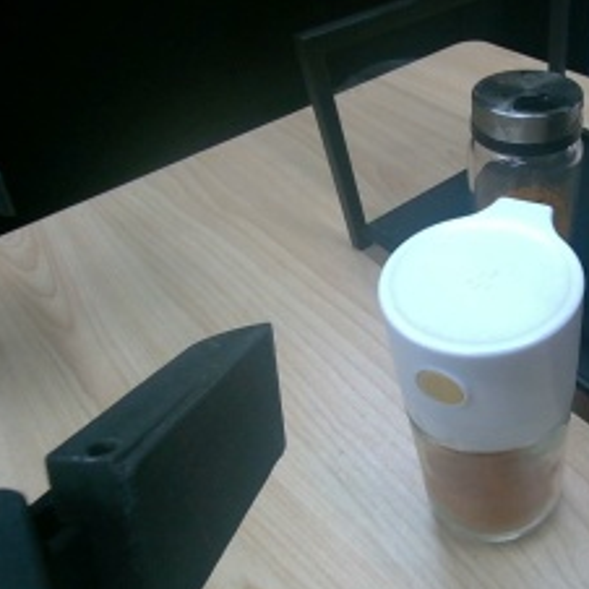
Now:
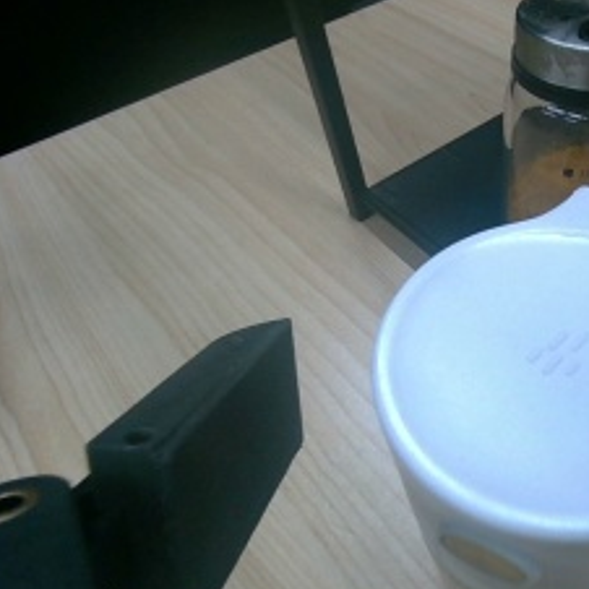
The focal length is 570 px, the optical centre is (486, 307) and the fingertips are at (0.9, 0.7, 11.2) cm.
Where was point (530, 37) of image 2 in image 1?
[481, 109]
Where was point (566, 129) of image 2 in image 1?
[511, 167]
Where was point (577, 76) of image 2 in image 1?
[514, 134]
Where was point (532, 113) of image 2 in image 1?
[492, 163]
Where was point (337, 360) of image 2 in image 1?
[345, 352]
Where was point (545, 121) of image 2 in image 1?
[500, 168]
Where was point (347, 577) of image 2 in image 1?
[355, 499]
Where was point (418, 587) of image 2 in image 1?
[407, 504]
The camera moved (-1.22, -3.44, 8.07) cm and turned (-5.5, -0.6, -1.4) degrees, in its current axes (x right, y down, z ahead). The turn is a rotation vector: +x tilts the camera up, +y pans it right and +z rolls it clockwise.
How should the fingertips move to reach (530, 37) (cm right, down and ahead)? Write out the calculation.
In image 1: (481, 109)
Lens distortion: small
Without the rotation = (481, 109) rotated by (5.5, 0.6, 1.4) degrees = (493, 45)
Disparity in x = 493 - 530 = -37 px
Pixels from centre = 493 - 486 = 7 px
Depth = (focal length × move right - pixels from centre × move ahead) / disparity = (570 × (-1.22) - 7 × 8.07) / (-37) = (-695.4 - 56.49) / (-37) = -751.89 / (-37) = 20.3 cm
Right of the camera = (x - centre x) × depth / focal length = (530 - 486) × 20.3 / 570 = 1.6 cm
Down from the camera = (y - centre y) × depth / focal length = (37 - 307) × 20.3 / 570 = -9.6 cm
Offset = (right, down, depth) - fingertips = (1.6, -9.6, 20.3) - (0.9, 0.7, 11.2) = (0.7, -10.3, 9.1) cm
Between the fingers? no
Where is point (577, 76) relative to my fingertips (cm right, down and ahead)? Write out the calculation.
In image 1: (514, 134)
Lens distortion: small
Without the rotation = (514, 134) rotated by (5.5, 0.6, 1.4) degrees = (526, 73)
Disparity in x = 526 - 577 = -51 px
Pixels from centre = 526 - 486 = 40 px
Depth = (focal length × move right - pixels from centre × move ahead) / disparity = (570 × (-1.22) - 40 × 8.07) / (-51) = (-695.4 - 322.8) / (-51) = -1018.2 / (-51) = 20.0 cm
Right of the camera = (x - centre x) × depth / focal length = (577 - 486) × 20.0 / 570 = 3.2 cm
Down from the camera = (y - centre y) × depth / focal length = (76 - 307) × 20.0 / 570 = -8.1 cm
Offset = (right, down, depth) - fingertips = (3.2, -8.1, 20.0) - (0.9, 0.7, 11.2) = (2.3, -8.8, 8.8) cm
Between the fingers? no
